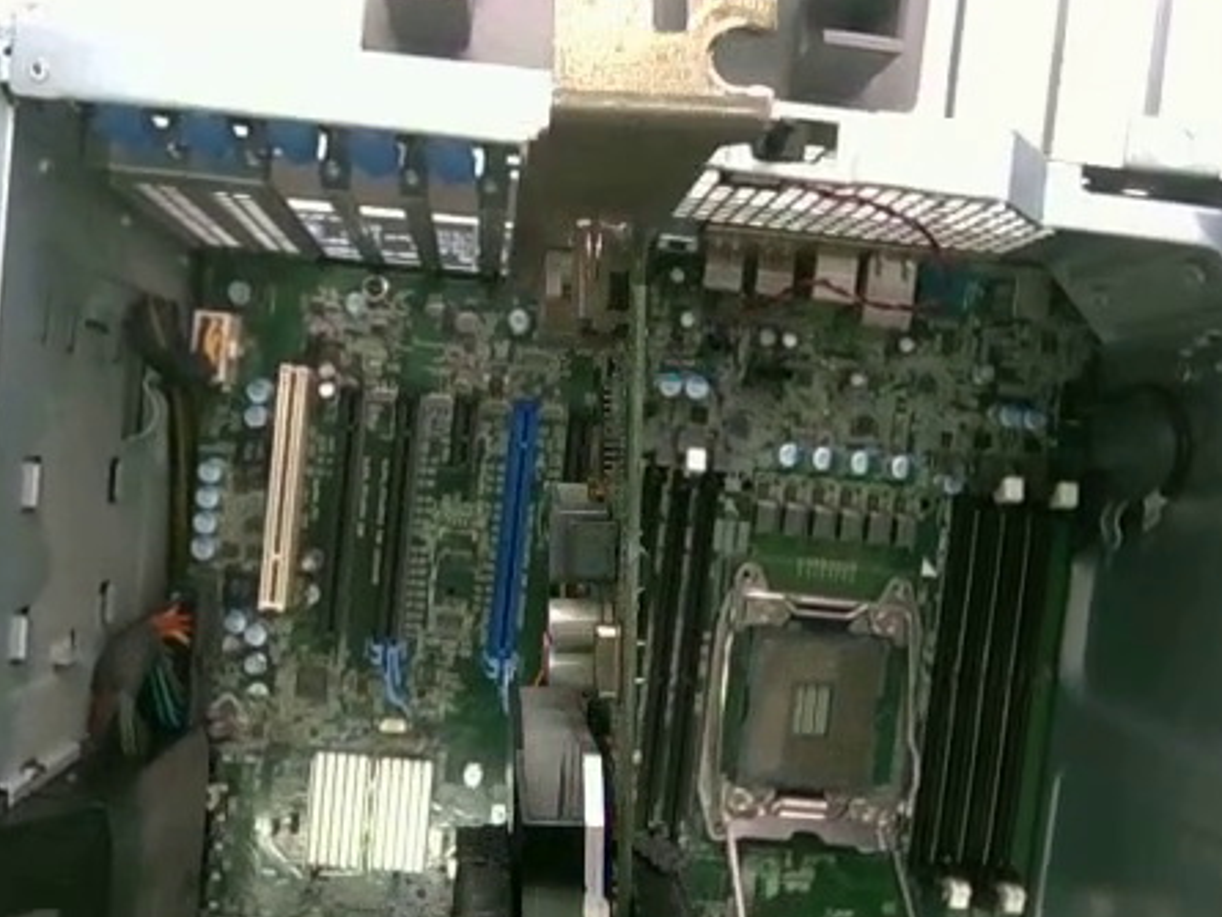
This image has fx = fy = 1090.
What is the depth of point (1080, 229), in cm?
25.8
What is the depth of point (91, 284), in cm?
29.4
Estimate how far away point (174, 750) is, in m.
0.34
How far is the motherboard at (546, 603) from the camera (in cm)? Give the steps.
Physical size ≈ 31.3 cm
Edge pixels: (201, 599), (1057, 610)
Size in pixels = √((1057 − 201)² + (610 − 599)²) = 856 px
Distance from the camera = focal length × physical size / size in pixels = 1090 × 31.3 / 856 = 39.9 cm
